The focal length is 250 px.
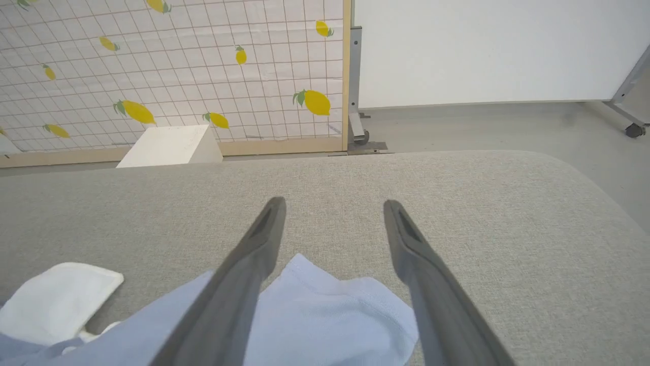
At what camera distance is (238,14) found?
0.573 m

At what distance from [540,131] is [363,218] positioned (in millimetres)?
985

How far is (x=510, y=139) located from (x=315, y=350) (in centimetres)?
99.1

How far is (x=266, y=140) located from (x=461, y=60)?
0.693 metres

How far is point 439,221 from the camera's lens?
27.4cm

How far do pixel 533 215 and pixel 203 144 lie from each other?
30.64 inches

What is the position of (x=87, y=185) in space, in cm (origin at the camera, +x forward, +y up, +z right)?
(33.6, -0.3, -32.8)

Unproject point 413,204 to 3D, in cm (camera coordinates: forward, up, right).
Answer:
(29.2, -2.6, 10.4)

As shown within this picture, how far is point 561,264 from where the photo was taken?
0.240 m

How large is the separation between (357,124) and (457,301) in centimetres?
84.8

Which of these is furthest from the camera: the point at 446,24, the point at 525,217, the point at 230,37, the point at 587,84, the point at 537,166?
the point at 587,84

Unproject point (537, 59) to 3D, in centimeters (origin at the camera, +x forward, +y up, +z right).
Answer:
(80.7, 41.1, 71.1)

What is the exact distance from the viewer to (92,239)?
268mm

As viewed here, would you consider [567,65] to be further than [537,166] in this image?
Yes

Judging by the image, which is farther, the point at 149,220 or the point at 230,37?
the point at 230,37

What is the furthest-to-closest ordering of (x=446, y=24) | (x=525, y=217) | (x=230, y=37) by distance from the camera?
(x=446, y=24) → (x=230, y=37) → (x=525, y=217)

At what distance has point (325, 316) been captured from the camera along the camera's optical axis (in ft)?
0.680

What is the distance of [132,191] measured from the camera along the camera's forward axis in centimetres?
32.1

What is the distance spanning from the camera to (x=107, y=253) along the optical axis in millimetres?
255

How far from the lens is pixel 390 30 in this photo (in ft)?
2.452

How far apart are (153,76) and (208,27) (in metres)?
0.224

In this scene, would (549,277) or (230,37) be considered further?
(230,37)

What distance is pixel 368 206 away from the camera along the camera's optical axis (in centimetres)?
29.0
